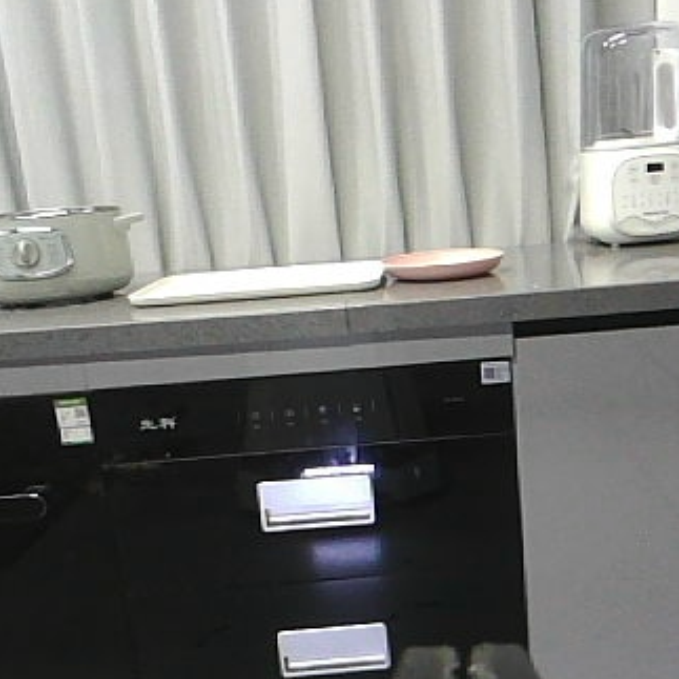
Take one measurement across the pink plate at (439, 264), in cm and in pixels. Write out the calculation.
Real size ~ 17.3 cm
Endpoints: (385, 269), (498, 260)
Size in the image = sqrt((498 - 385)**2 + (269 - 260)**2) = 113 px
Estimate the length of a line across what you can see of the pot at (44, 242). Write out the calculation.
Real size ~ 13.7 cm
Endpoints: (41, 208), (50, 300)
Size in the image = sqrt((50 - 41)**2 + (300 - 208)**2) = 92 px
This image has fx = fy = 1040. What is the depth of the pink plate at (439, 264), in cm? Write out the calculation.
Depth = focal length * real size / size in the image = 1040 * 17.3 / 113 = 159.2 cm
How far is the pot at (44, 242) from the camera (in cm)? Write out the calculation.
Depth = focal length * real size / size in the image = 1040 * 13.7 / 92 = 154.9 cm
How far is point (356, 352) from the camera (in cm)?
143.7
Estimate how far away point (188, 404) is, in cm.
145.2
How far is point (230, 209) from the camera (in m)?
1.992
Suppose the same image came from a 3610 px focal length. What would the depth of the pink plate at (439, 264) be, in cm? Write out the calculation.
Depth = focal length * real size / size in the image = 3610 * 17.3 / 113 = 552.7 cm
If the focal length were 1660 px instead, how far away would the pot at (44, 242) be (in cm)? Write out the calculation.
Depth = focal length * real size / size in the image = 1660 * 13.7 / 92 = 247.2 cm
